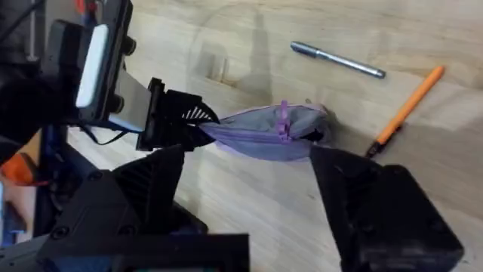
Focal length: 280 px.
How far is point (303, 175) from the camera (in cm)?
44.0
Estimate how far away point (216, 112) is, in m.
0.533
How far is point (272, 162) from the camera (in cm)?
47.1
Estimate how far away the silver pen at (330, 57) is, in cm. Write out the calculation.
Physical size ≈ 14.3 cm
Edges: (290, 44), (385, 76)
Size in the image = sqrt((385 - 290)^2 + (76 - 44)^2) = 100 px
Depth = focal length * physical size / size in the image = 280 * 14.3 / 100 = 40.0 cm
